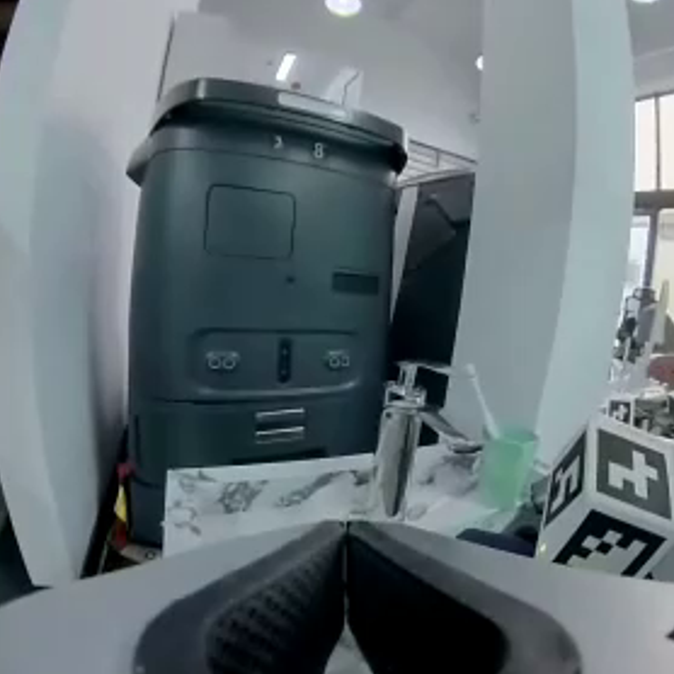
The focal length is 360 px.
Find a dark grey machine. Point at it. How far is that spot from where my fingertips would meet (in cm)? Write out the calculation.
Where the fingertips would meet: at (365, 513), depth ≈ 11.0 cm
Dark grey machine: at (270, 309), depth ≈ 64.9 cm
Ahead = object depth − fingertip depth = 64.9 − 11.0 = 53.9 cm
Right of the fingertips ≈ -13.4 cm
Down from the fingertips ≈ -11.9 cm
Straight-line distance = √(ahead² + right² + down²) = √(53.9² + (-13.4)² + (-11.9)²) = 56.8 cm
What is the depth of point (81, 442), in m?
0.656
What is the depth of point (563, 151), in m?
0.485
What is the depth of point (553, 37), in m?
0.460
